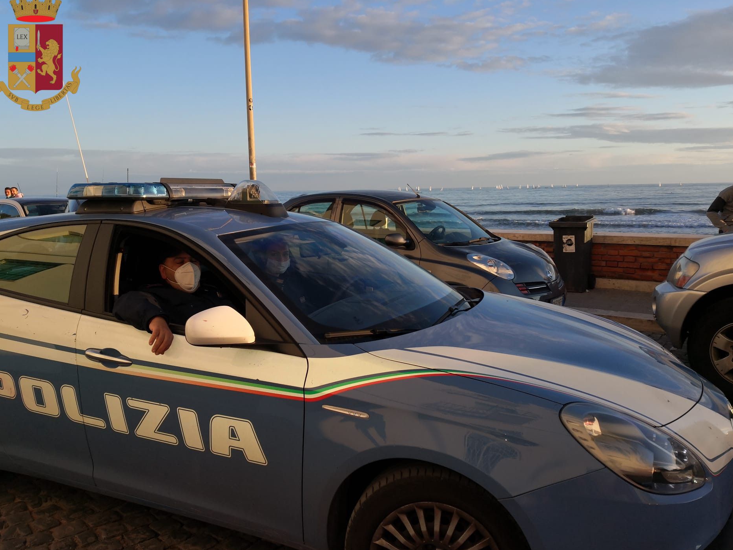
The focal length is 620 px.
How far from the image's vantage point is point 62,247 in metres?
3.23

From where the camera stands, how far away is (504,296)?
145 inches

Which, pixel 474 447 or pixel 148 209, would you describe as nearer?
pixel 474 447

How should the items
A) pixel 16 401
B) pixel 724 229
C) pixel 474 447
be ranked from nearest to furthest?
pixel 474 447, pixel 16 401, pixel 724 229

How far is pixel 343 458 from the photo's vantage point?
7.56 feet

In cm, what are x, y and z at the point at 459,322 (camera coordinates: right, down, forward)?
(43, 22, 287)

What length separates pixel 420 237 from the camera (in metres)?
7.11

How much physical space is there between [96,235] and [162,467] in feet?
3.94

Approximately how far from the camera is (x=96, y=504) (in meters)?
3.57

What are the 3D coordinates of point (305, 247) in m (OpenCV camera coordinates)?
(-0.31, -0.14, 3.18)

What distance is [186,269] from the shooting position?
3.09 metres

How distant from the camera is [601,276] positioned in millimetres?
9694

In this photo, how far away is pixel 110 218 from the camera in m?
3.15

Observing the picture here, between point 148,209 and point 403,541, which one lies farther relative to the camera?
point 148,209

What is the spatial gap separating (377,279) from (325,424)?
103 centimetres

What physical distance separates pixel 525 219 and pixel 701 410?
38.2 m

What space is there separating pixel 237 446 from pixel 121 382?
0.67 m

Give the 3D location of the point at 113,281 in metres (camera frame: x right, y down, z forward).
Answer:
(-1.24, 0.03, 3.06)

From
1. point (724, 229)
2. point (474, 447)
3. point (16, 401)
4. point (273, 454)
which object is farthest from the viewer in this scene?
point (724, 229)

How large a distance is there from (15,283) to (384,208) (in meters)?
4.60

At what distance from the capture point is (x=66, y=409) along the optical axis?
119 inches

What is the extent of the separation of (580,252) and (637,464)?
25.4ft

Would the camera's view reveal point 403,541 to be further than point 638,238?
No
